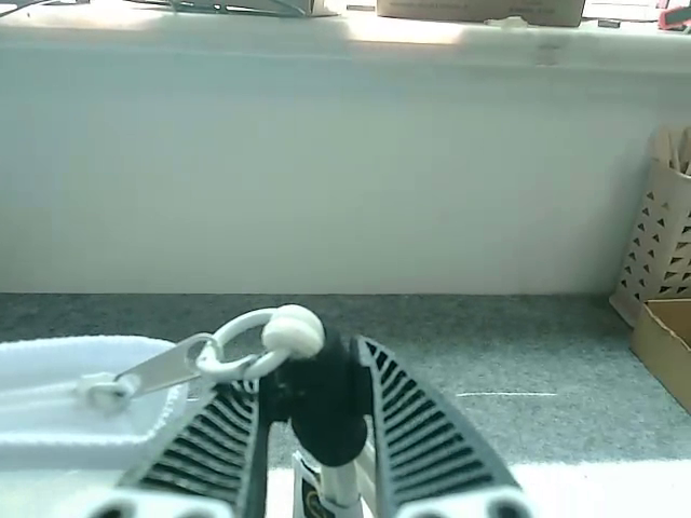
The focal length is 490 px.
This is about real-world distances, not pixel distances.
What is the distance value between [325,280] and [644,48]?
497 millimetres

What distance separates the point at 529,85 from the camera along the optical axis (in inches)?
23.91

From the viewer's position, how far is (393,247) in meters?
0.707

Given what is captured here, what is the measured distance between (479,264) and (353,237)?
0.639 ft

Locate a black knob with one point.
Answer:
[319,398]

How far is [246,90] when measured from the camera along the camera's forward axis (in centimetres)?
59.2

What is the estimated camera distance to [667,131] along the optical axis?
2.091 ft

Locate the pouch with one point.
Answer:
[76, 398]

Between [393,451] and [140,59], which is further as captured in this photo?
[140,59]

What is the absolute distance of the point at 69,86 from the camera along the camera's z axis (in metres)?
0.577

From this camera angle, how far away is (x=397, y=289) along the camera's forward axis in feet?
2.432

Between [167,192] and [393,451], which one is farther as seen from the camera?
[167,192]

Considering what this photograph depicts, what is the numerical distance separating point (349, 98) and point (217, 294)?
336 millimetres

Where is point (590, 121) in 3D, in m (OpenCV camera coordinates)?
(0.298, -0.178, 0.633)

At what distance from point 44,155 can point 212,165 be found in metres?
0.207

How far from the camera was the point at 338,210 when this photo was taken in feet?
2.204

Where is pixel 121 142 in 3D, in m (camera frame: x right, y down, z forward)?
(-0.294, -0.143, 0.603)

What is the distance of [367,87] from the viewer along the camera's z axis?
1.970 ft
